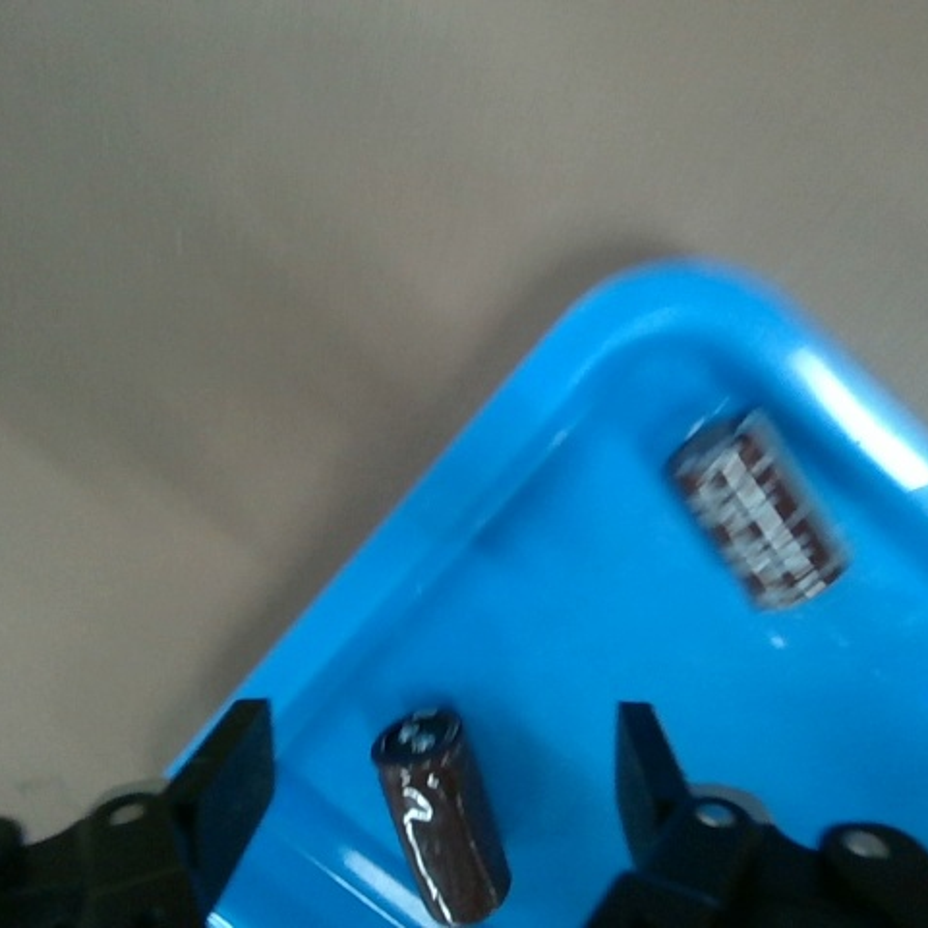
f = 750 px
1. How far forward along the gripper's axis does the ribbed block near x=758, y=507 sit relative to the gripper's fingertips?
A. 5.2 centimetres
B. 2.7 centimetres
B
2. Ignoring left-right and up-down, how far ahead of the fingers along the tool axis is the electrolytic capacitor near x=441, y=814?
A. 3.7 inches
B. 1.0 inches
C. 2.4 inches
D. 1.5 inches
C
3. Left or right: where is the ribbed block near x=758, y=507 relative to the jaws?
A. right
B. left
A
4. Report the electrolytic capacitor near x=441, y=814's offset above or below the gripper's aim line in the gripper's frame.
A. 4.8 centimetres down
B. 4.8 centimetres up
A
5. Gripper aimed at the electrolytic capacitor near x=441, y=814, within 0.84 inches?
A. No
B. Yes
A
